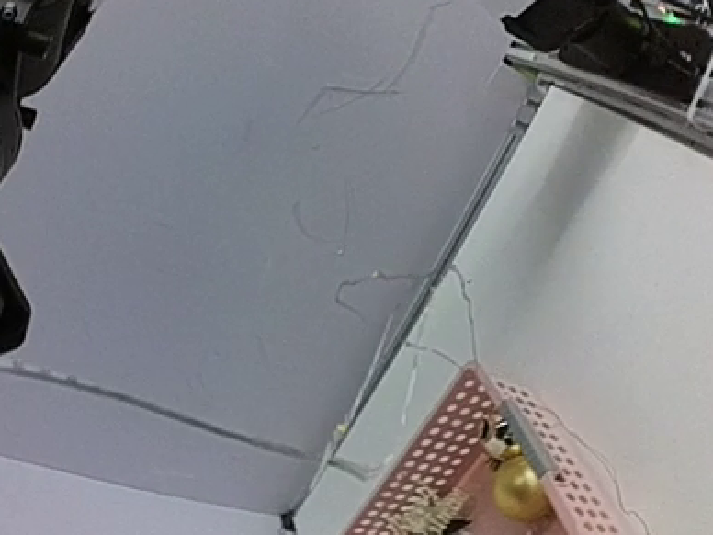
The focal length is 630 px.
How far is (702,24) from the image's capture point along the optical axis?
472 mm

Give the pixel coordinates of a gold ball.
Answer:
[520,488]

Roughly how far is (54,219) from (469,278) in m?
0.474

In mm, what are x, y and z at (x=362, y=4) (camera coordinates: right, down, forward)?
(9, -287, 644)

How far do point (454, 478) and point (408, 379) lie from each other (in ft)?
0.563

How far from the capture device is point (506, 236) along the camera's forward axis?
26.48 inches

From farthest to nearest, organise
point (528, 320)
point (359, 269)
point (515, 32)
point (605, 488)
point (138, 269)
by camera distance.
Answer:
point (359, 269) → point (138, 269) → point (528, 320) → point (515, 32) → point (605, 488)

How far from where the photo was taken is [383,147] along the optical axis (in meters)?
0.725

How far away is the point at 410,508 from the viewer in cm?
60.5

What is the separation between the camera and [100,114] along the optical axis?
24.01 inches

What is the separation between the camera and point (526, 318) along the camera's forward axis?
23.77 inches

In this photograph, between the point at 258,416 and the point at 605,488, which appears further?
the point at 258,416

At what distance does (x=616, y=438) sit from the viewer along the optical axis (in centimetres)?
46.4

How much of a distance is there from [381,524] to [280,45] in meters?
0.518

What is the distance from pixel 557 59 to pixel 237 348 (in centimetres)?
52.3

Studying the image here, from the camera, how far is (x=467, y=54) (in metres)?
0.704

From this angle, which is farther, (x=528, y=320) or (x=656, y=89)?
(x=528, y=320)

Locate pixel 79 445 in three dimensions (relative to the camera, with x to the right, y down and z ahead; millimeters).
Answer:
(-376, 245, 775)
